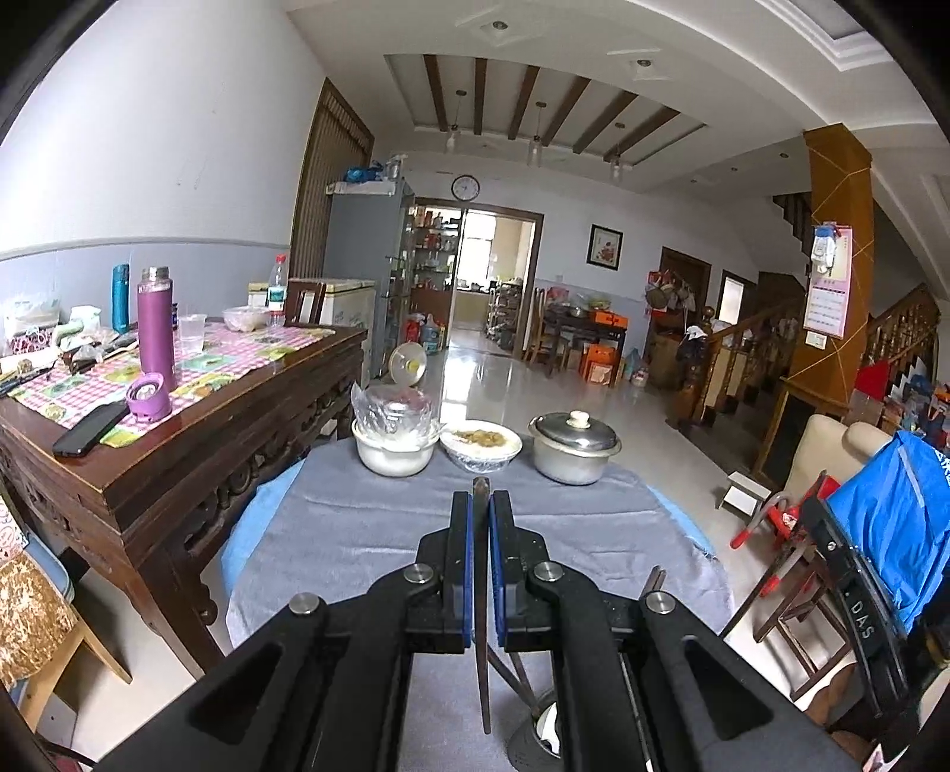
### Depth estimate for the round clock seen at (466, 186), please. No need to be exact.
Estimated at 414 centimetres.

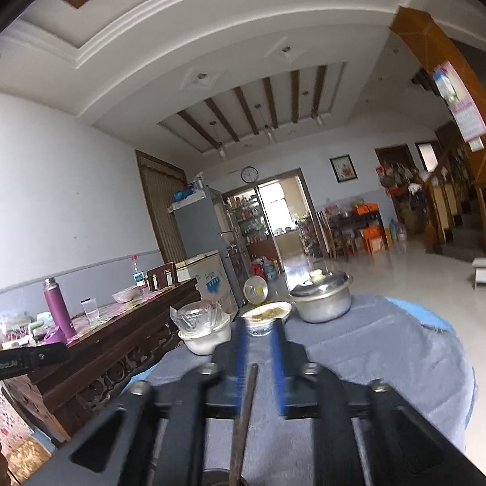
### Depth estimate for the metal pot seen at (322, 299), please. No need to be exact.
Estimated at 63 centimetres.

